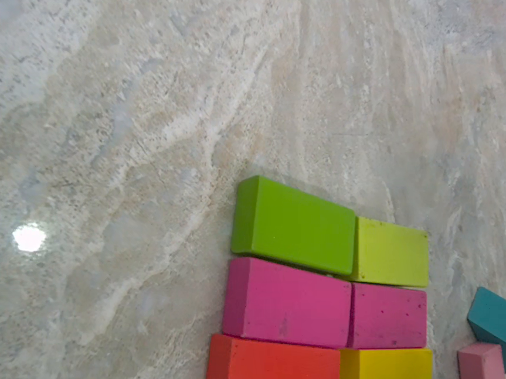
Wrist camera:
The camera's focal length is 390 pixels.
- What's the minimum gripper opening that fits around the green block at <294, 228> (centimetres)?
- About 2.9 cm.
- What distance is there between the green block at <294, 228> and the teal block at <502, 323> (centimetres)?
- About 19.5 cm.
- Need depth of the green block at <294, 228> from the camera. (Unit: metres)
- About 0.167 m.
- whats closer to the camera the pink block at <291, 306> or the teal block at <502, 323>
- The pink block.
